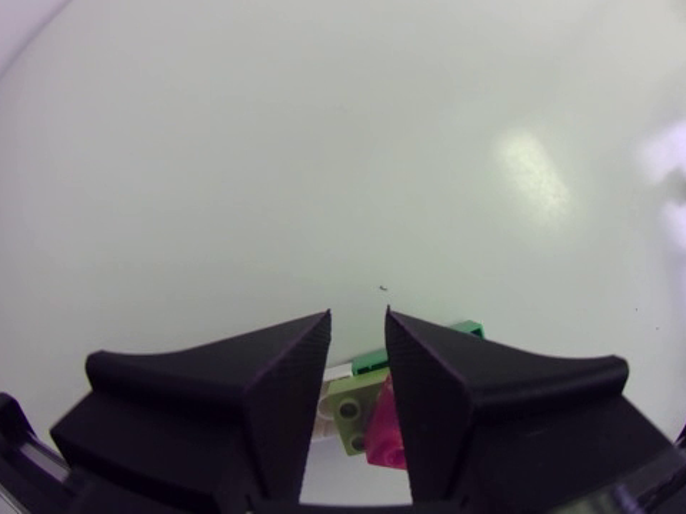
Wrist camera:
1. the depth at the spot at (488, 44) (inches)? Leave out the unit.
6.8
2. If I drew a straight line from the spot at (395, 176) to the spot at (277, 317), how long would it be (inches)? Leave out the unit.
3.9
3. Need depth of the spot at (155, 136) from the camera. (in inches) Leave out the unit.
7.2
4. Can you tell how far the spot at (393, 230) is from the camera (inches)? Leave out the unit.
6.6
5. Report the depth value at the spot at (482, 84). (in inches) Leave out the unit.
6.7
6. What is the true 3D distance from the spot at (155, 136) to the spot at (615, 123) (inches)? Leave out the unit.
13.1
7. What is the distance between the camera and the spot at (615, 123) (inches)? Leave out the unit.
6.4
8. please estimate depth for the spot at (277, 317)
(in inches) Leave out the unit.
6.6
